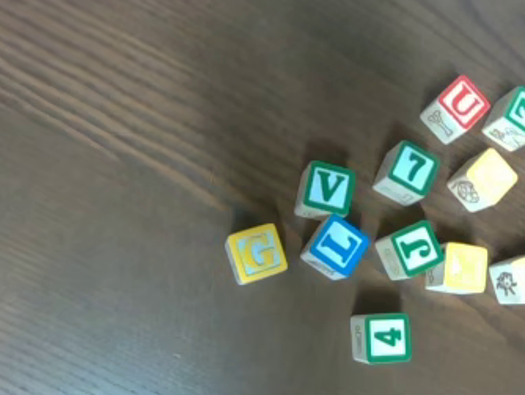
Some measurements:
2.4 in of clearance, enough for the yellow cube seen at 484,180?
yes

